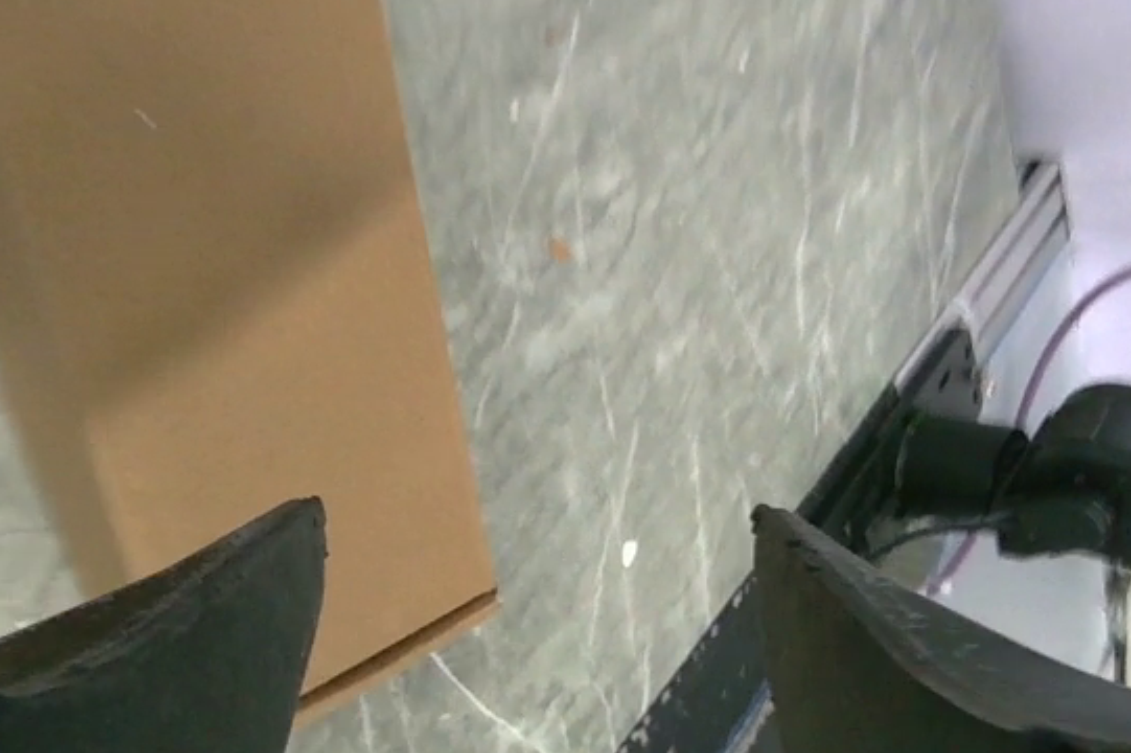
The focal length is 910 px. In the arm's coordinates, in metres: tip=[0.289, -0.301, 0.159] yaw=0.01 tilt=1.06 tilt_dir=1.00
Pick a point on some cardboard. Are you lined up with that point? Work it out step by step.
Cardboard: at (153, 76)
Spot straight below the gripper: (288, 469)
Offset right in the image ≈ -0.031 m
Offset up in the image ≈ 0.082 m
Image right, in the arm's axes = (cos(yaw), sin(yaw)) = (cos(0.01), sin(0.01)) = (1.000, 0.010)
Image up, in the arm's axes = (-sin(yaw), cos(yaw)) = (-0.010, 1.000)
Move = offset right · image right + offset up · image up = -0.031 · (1.000, 0.010) + 0.082 · (-0.010, 1.000) = (-0.032, 0.082) m
Target = tip + move = (0.289, -0.301) + (-0.032, 0.082) = (0.257, -0.219) m
Distance to move = √((-0.032)² + 0.082²) = 0.088 m
Lined up (within 0.02 m)? 0.088 ≥ 0.02, so no
